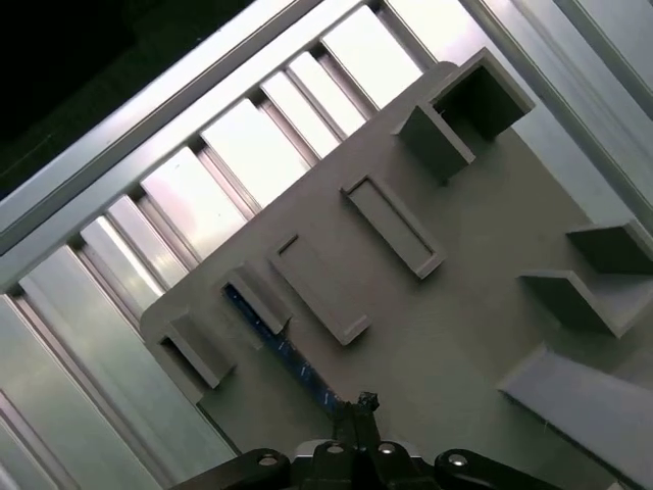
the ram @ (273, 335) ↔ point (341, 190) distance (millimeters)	75
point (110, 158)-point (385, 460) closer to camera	point (385, 460)
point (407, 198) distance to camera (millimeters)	200
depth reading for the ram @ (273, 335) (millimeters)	180
